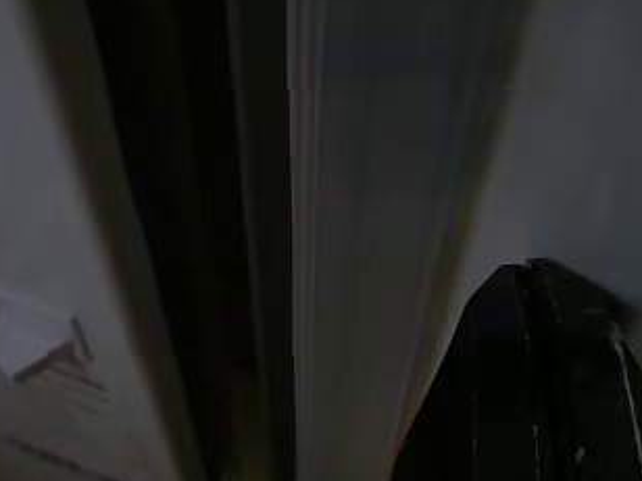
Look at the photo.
depth of the point at (x=470, y=269) - 4.5 inches
camera-to-point at (x=115, y=242) distance - 6.2 inches
the point at (x=390, y=390) z distance from camera - 6.2 inches
the point at (x=557, y=203) z-depth - 3.9 inches
the point at (x=511, y=230) range from camera - 4.2 inches
depth reading for the point at (x=286, y=78) - 4.0 inches
the point at (x=442, y=244) camera depth - 4.5 inches
Euclidean distance the point at (x=115, y=242) to the point at (x=557, y=203) - 3.4 inches
